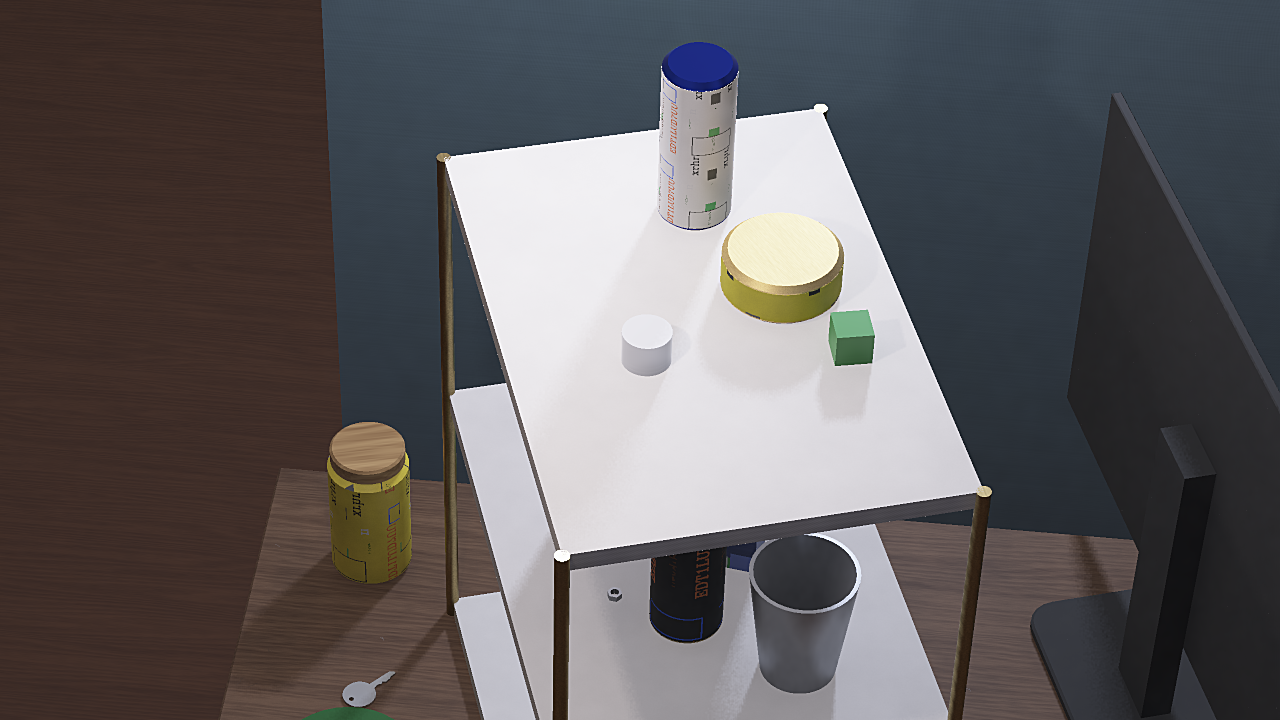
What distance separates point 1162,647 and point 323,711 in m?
0.660

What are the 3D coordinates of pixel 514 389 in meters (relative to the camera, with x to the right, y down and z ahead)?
(-0.085, 0.020, 2.351)

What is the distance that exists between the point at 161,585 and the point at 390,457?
1.071m

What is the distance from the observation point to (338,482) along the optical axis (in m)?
2.805

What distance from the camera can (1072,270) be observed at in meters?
3.192

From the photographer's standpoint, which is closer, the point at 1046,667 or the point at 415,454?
the point at 1046,667

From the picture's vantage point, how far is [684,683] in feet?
8.117

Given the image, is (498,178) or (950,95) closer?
(498,178)

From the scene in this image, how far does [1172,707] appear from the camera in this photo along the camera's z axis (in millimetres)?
2787

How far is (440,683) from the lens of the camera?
280.1 centimetres

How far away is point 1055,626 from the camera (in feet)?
9.344

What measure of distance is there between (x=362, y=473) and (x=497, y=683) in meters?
0.200

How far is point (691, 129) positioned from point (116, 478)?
166.9 centimetres

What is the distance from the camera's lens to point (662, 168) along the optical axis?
245.0cm

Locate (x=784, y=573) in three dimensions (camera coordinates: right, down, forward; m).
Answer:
(0.102, 0.151, 2.468)

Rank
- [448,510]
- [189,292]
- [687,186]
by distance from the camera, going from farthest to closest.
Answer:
1. [189,292]
2. [448,510]
3. [687,186]

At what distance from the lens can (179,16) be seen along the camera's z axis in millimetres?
4549
